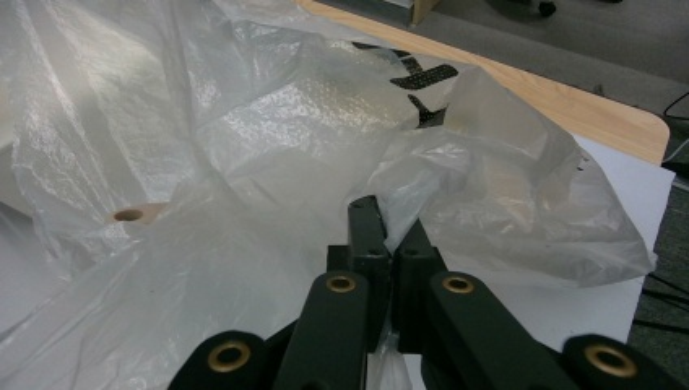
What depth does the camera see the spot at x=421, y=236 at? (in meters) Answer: 0.087 m
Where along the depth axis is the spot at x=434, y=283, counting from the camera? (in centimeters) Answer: 6.9 cm
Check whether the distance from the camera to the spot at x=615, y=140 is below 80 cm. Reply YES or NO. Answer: YES
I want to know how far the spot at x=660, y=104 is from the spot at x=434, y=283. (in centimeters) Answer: 154.6 cm
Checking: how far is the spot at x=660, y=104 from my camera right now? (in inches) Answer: 46.0 in
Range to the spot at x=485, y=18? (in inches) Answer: 59.4 in
